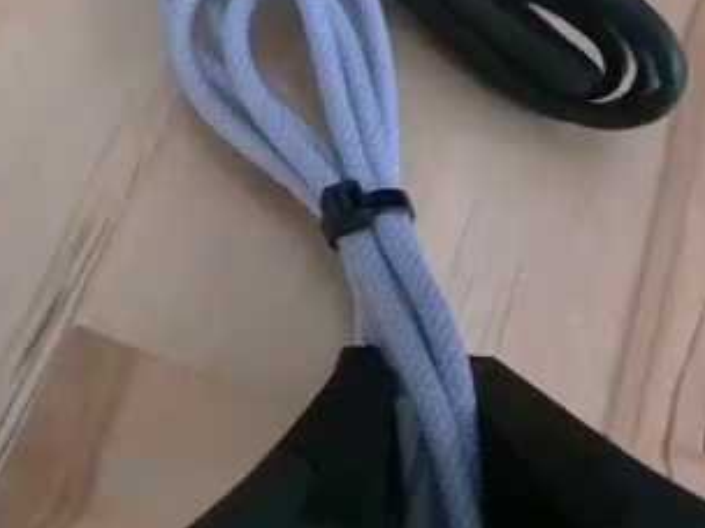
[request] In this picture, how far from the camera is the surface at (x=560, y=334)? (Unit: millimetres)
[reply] Depth: 117 mm.
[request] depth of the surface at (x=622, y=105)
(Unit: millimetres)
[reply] Somewhere near 119 mm.
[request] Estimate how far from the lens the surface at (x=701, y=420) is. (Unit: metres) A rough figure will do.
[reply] 0.12 m or so.
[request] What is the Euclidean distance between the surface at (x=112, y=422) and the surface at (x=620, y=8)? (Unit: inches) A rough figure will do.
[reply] My estimate is 4 in.
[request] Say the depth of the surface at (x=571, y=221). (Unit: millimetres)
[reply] Close to 121 mm.
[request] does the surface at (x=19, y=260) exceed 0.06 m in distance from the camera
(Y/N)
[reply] Y.
